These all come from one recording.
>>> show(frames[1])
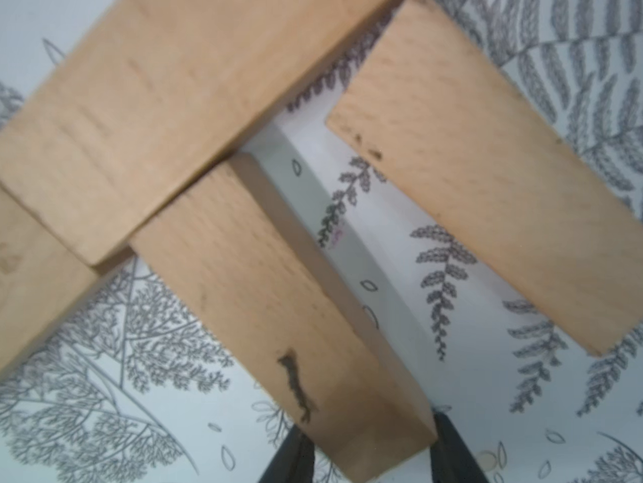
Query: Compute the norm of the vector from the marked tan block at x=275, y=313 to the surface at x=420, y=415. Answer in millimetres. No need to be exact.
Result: 41
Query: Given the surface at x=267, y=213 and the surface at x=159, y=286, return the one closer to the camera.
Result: surface at x=267, y=213
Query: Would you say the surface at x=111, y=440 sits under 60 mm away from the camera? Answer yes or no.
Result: no
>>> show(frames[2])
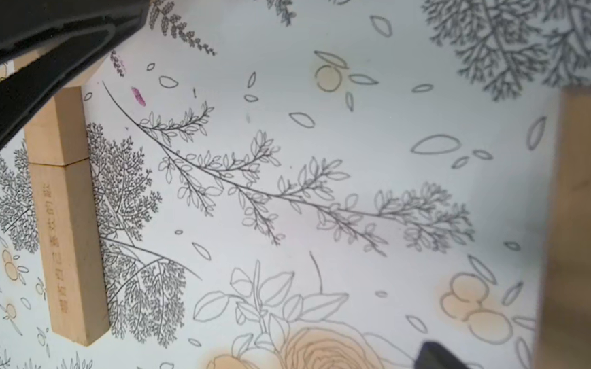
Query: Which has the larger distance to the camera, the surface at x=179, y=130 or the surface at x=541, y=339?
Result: surface at x=179, y=130
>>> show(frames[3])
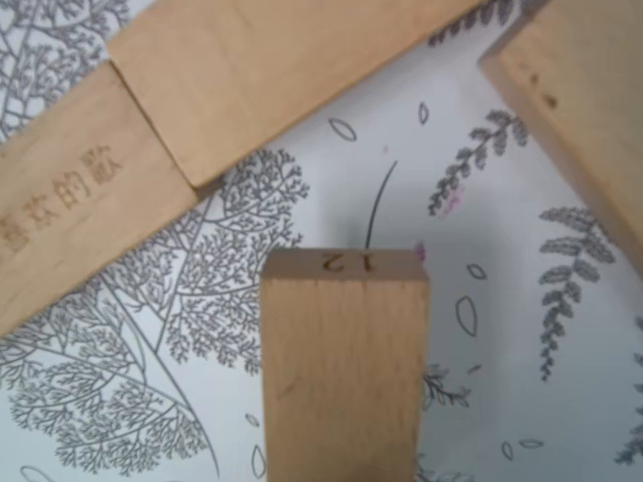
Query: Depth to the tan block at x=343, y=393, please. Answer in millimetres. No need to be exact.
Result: 69
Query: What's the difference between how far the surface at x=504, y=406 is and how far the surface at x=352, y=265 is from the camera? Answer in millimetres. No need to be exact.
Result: 30
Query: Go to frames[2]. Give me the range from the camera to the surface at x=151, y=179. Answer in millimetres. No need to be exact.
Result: 171
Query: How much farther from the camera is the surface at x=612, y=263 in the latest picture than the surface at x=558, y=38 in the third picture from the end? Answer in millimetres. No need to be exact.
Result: 28
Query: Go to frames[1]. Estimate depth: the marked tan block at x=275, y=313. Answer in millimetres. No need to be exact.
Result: 72
